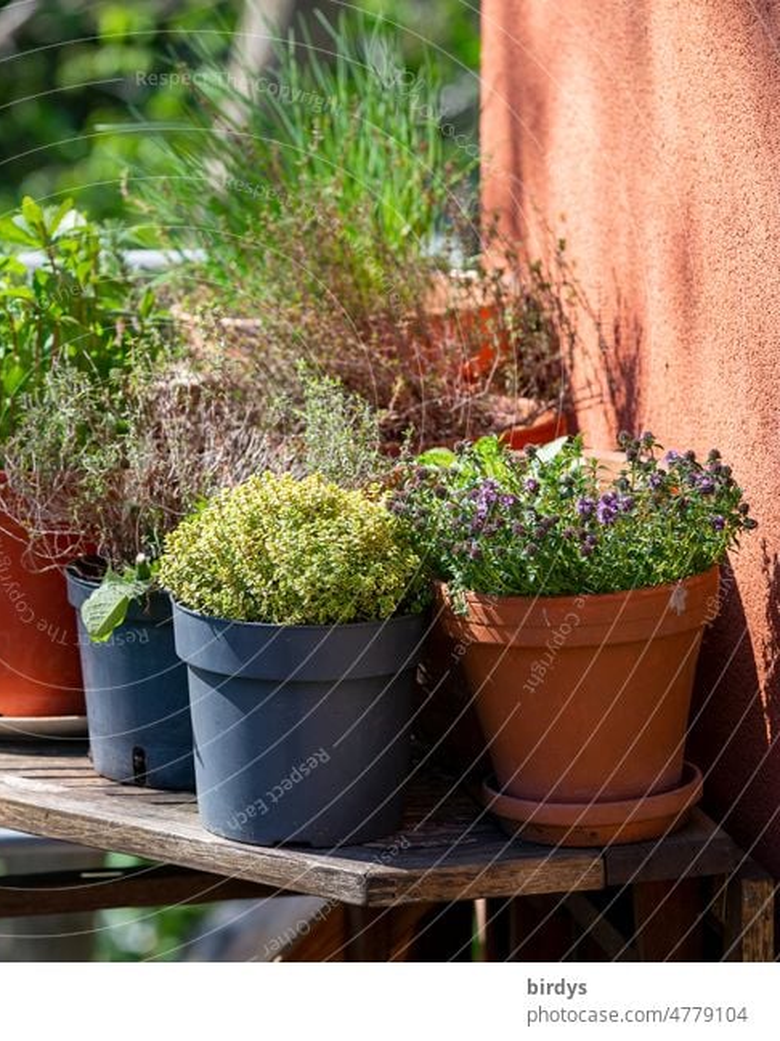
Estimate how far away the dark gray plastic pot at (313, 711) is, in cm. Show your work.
Endpoints: (174, 639), (423, 639)
Physical size ≈ 18.2 cm
Apparent size = 423 - 174 = 249 px
Focal length ≈ 3930 px
Depth = focal length × physical size / apparent size = 3930 × 18.2 / 249 = 287.3 cm
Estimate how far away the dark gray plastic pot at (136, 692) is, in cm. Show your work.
Endpoints: (85, 565), (115, 781)
Physical size ≈ 16.8 cm
Apparent size = √((115 - 85)² + (781 - 565)²) = 218 px
Depth = focal length × physical size / apparent size = 3930 × 16.8 / 218 = 302.9 cm
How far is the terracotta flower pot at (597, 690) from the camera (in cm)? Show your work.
Endpoints: (440, 611), (718, 611)
Physical size ≈ 20.5 cm
Apparent size = 718 - 440 = 278 px
Depth = focal length × physical size / apparent size = 3930 × 20.5 / 278 = 289.8 cm
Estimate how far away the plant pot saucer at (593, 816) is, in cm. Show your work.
Endpoints: (489, 814), (702, 790)
Physical size ≈ 15.9 cm
Apparent size = √((702 - 489)² + (814 - 790)²) = 214 px
Depth = focal length × physical size / apparent size = 3930 × 15.9 / 214 = 292.0 cm
